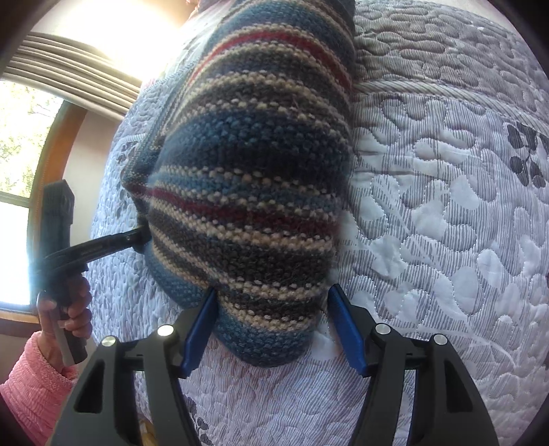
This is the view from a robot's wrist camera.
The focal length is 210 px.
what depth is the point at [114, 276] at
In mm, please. 295 mm
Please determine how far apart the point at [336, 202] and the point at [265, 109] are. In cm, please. 5.9 cm
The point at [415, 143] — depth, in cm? 10.7 cm
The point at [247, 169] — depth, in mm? 88 mm
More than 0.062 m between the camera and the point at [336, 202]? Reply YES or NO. YES
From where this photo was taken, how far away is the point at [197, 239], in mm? 103 mm
